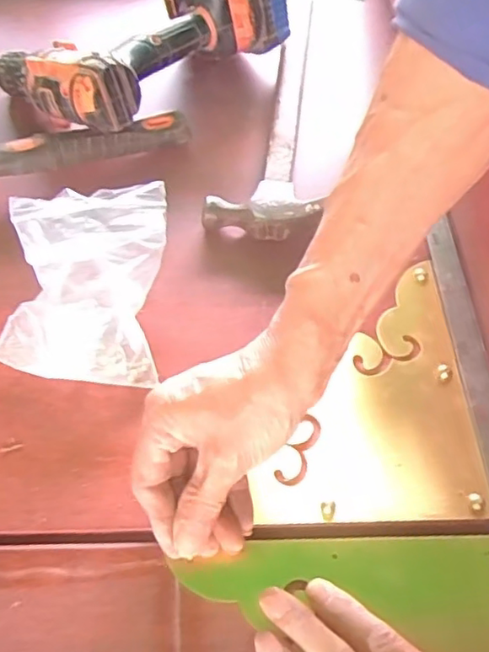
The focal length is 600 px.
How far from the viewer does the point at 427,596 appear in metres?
0.46

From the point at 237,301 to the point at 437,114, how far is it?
20.2 cm

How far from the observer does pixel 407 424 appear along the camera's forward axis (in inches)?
15.32

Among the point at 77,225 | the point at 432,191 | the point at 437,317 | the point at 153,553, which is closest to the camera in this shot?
the point at 432,191

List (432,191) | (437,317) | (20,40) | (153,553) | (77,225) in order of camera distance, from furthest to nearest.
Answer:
(20,40), (437,317), (77,225), (153,553), (432,191)

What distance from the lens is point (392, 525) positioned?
35.2 cm

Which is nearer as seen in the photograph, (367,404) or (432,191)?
(432,191)

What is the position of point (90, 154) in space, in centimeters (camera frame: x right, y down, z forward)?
(-12.4, -13.8, 49.2)

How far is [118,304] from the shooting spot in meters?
0.38

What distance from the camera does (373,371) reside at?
41.0cm

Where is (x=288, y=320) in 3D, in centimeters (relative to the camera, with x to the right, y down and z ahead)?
(2.1, -0.3, 29.5)

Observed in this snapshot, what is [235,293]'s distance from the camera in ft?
1.45

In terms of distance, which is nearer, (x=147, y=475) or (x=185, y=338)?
(x=147, y=475)

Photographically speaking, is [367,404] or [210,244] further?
[210,244]

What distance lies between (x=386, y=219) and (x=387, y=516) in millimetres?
177

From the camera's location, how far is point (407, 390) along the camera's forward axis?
402 mm

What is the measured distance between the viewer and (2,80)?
1.754 feet

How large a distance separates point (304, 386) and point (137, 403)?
143mm

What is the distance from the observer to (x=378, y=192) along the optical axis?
0.28 metres

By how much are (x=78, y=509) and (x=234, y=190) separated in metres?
0.29

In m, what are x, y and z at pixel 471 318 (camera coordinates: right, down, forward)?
(0.159, -0.005, 0.428)

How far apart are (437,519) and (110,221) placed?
0.27m

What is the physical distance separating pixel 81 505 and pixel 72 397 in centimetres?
7.3
